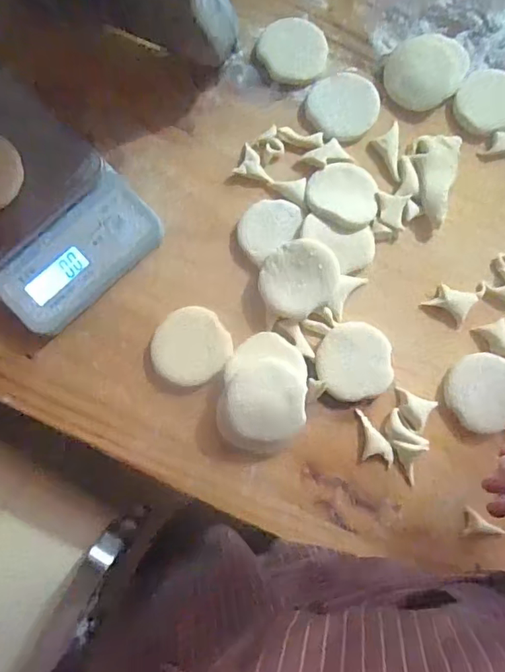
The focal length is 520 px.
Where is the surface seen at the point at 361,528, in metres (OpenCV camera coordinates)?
(0.100, 0.178, 0.484)

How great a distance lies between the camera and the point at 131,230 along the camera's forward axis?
1.646 ft

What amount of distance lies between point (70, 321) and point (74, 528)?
10.09 inches

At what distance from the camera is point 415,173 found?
0.527 m

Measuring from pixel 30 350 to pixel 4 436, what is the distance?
5.96 inches

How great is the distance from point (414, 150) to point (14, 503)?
0.574 m

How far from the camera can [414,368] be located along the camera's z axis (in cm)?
50.8

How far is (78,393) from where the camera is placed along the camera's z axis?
49.5 cm

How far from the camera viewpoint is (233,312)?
0.517 metres

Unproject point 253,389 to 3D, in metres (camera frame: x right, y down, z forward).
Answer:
(0.001, 0.048, 0.470)

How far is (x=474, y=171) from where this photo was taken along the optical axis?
542mm

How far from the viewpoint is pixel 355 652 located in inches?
8.51

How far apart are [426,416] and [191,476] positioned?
0.742 ft

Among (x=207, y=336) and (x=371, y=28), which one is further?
(x=371, y=28)

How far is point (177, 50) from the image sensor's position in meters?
0.536

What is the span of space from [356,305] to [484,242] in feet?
0.490

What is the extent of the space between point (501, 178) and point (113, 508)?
0.558m

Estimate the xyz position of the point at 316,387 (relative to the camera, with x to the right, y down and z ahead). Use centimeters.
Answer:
(6.1, 4.8, 49.3)

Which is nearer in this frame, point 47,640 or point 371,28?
point 47,640

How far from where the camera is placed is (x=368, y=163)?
0.536 metres
